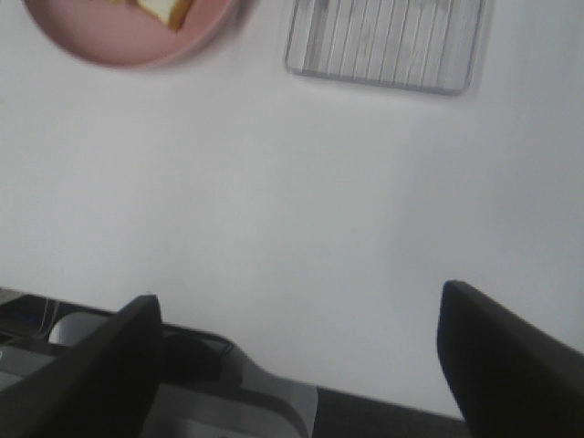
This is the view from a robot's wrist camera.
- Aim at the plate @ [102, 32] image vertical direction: up
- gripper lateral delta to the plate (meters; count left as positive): 0.16
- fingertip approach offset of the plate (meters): 0.33
